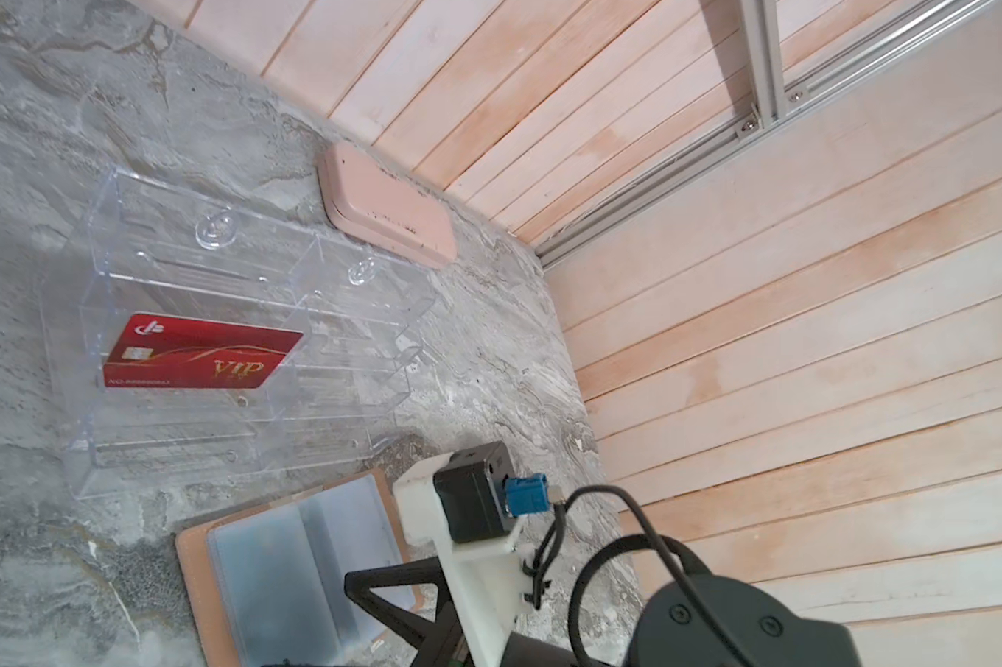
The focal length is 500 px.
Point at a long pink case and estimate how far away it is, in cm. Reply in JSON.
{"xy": [378, 207], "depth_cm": 44.9}
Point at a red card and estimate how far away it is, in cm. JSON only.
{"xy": [172, 351], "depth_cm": 23.3}
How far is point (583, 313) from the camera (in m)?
0.866
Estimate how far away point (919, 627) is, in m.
0.618
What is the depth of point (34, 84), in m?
0.276
